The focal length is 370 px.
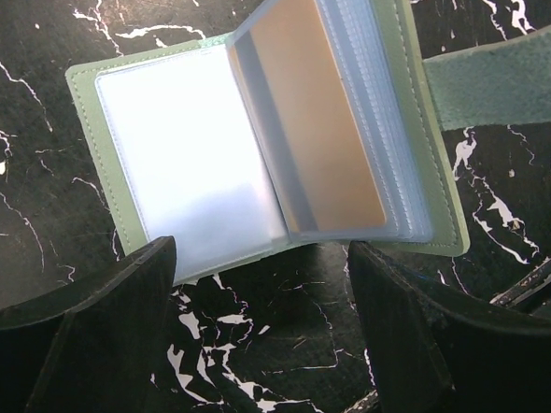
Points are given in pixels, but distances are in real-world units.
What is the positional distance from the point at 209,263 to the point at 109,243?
47mm

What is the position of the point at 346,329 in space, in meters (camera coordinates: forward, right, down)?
(0.188, 0.036, 0.063)

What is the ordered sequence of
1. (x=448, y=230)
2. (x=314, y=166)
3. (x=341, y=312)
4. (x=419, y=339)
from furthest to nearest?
(x=341, y=312)
(x=314, y=166)
(x=448, y=230)
(x=419, y=339)

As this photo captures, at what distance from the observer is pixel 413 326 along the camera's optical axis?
0.284ft

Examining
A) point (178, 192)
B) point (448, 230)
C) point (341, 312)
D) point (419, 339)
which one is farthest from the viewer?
point (341, 312)

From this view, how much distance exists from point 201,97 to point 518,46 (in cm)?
12.3

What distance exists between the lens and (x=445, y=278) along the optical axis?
194 millimetres

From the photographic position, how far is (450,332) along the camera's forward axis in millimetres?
70

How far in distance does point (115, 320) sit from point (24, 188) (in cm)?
10.6

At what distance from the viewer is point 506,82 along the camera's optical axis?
85 millimetres

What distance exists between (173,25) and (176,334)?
0.14m

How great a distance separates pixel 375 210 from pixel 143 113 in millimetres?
109

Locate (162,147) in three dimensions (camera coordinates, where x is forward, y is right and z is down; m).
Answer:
(0.164, -0.051, -0.027)

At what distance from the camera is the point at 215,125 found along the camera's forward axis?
0.546 feet

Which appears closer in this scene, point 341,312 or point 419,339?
point 419,339

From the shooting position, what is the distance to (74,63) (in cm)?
15.7

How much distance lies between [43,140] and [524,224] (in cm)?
24.3

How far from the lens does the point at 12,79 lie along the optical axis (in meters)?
0.15

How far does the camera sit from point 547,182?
197 millimetres

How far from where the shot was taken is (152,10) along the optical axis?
160mm

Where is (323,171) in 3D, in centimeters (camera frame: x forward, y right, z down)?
(13.9, 1.8, -1.3)

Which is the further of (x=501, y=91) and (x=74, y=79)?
(x=74, y=79)
